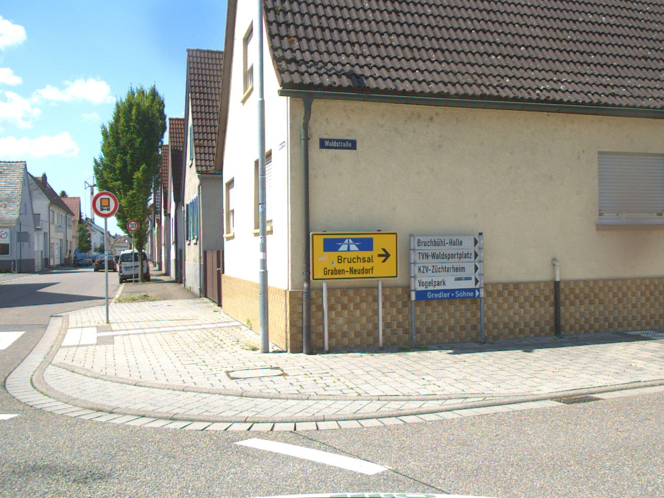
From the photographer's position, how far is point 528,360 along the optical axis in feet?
30.5

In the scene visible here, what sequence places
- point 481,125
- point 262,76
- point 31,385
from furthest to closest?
point 481,125 → point 262,76 → point 31,385

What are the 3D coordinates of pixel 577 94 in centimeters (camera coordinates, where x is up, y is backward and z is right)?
(255, -1151, 426)

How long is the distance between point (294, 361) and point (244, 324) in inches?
197

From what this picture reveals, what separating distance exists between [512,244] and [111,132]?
28.4 metres

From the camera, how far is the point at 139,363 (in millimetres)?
9681

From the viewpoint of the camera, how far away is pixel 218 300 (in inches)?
763

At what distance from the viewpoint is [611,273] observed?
11855 millimetres

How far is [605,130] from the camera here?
38.9 feet

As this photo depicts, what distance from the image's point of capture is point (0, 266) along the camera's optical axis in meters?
56.2

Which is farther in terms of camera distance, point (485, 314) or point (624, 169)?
point (624, 169)

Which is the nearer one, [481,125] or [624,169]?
[481,125]

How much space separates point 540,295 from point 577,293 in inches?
29.9

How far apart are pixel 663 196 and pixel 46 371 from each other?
10.9 metres

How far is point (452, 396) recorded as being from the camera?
736 centimetres

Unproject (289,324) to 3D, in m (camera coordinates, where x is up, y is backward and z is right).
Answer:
(-1.09, -10.14, -0.64)

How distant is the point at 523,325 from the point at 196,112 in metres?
17.2

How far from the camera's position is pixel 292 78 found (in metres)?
9.93

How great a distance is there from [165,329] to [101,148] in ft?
81.7

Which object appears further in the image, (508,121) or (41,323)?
(41,323)

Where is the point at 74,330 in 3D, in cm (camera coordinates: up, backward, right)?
(-168, -1465, -556)

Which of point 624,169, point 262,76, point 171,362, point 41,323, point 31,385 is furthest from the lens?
point 41,323

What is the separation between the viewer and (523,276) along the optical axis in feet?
37.1
